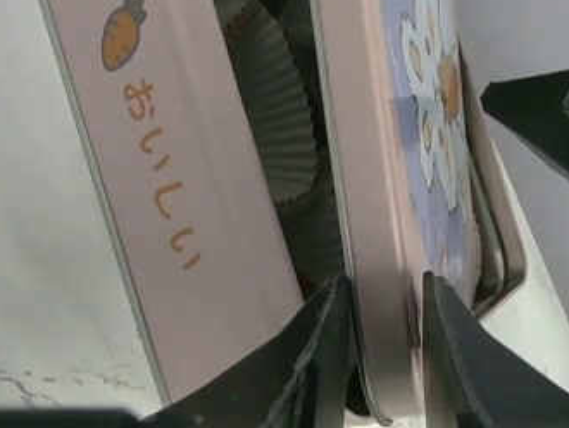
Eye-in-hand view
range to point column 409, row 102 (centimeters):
16.4
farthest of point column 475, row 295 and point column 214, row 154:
point column 475, row 295
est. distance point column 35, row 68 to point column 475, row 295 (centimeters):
17.8
